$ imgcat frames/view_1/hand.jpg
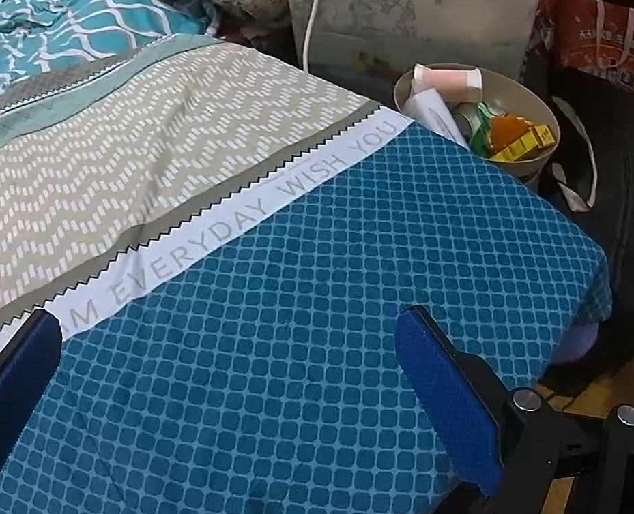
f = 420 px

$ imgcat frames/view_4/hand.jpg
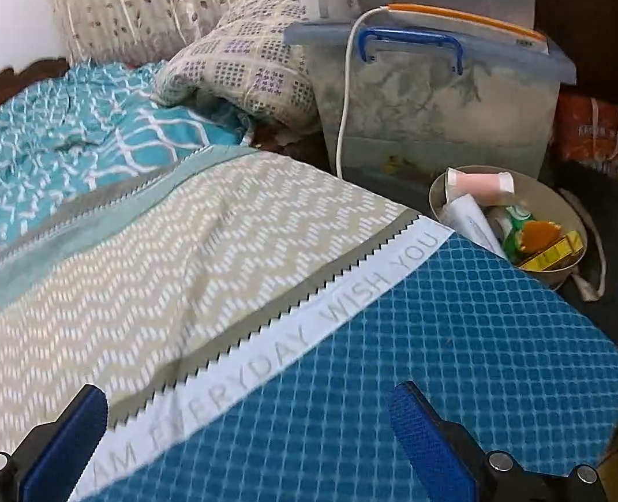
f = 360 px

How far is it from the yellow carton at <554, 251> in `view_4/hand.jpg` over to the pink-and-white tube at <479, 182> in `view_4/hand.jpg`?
around 12 centimeters
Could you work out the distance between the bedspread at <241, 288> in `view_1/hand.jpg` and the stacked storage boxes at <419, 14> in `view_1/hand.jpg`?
around 48 centimeters
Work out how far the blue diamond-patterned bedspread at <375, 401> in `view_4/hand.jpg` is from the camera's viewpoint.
around 22 centimeters
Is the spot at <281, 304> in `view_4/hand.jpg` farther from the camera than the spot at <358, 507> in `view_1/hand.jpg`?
yes
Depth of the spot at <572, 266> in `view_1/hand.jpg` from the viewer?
around 30 centimeters
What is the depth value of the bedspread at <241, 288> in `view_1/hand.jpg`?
around 28 centimeters
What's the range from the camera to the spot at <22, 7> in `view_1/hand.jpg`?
around 78 centimeters
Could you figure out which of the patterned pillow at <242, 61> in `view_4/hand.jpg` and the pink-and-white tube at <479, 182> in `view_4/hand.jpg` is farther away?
the patterned pillow
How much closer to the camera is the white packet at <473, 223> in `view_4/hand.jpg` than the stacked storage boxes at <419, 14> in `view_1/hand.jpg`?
16 centimeters
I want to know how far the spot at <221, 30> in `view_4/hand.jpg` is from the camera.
around 66 centimeters
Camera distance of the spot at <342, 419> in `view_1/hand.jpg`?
around 23 centimeters
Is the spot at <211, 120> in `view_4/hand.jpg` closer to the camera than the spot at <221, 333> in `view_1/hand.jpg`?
no
